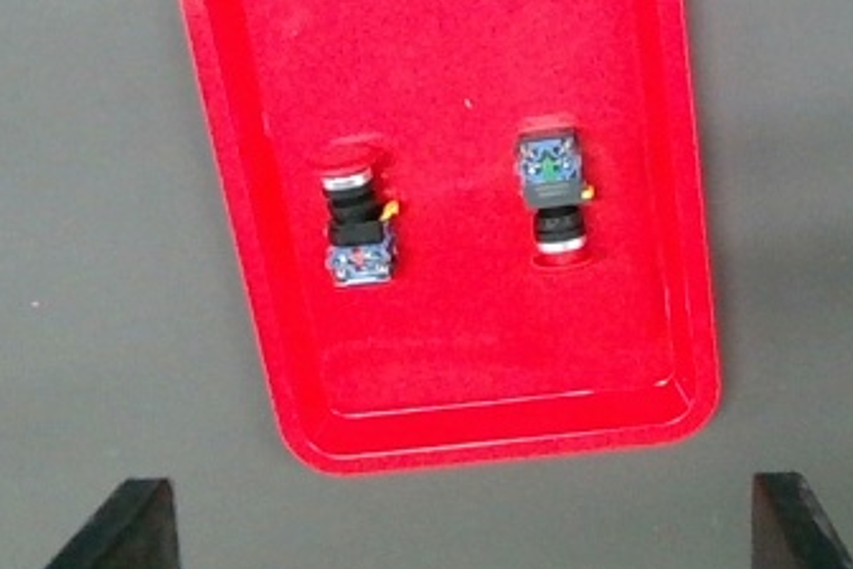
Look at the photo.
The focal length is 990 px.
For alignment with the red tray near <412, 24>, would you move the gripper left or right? Left, judging by the image.
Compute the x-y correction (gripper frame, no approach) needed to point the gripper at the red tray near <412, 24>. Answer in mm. Shift 56 mm to the left and 108 mm up.
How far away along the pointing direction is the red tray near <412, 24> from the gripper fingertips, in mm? Roughly 396 mm.
